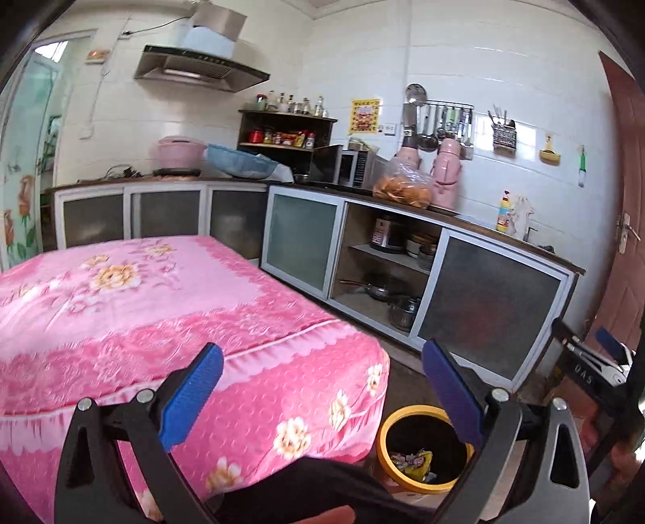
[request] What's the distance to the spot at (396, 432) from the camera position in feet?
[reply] 1.9ft
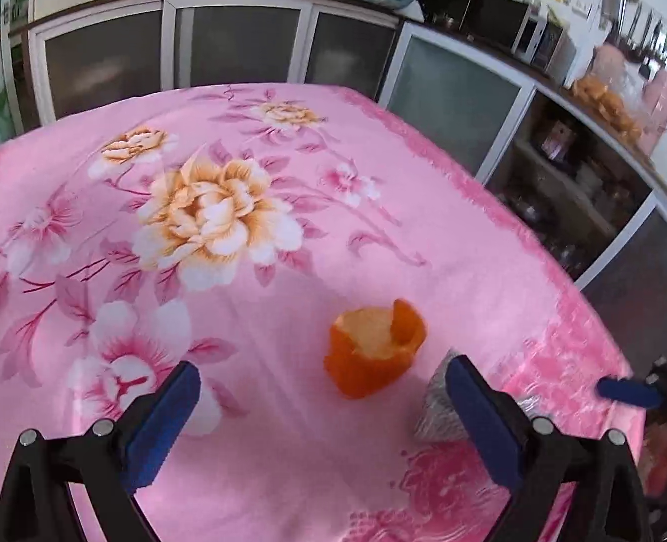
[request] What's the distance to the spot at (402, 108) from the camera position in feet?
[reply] 4.0ft
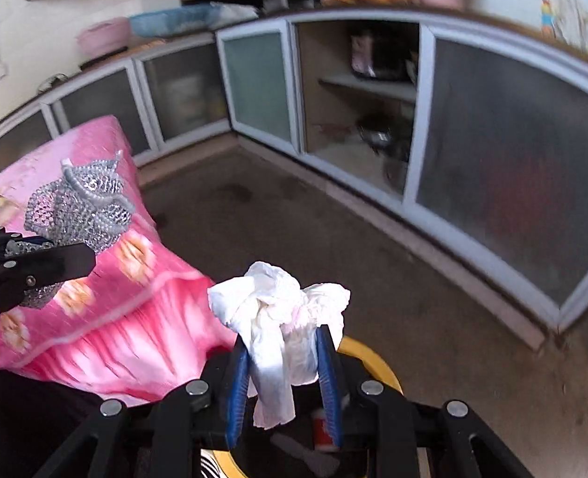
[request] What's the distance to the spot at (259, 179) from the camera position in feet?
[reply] 4.3ft
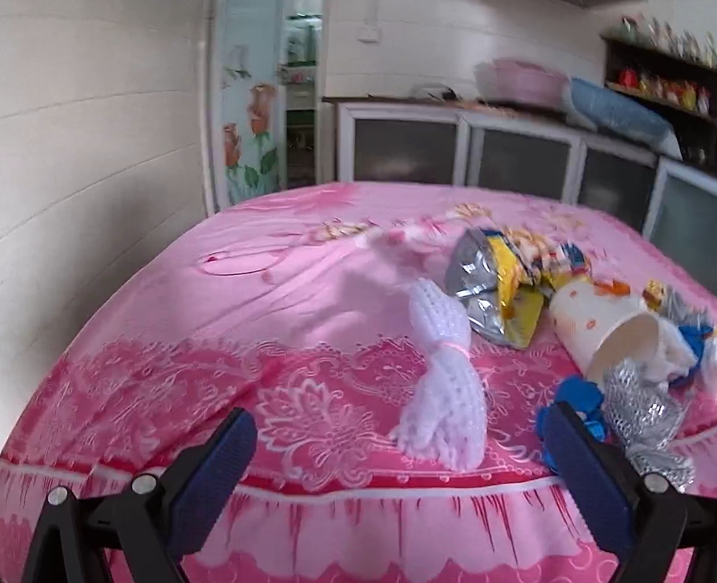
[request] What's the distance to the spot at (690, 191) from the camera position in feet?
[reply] 3.0ft
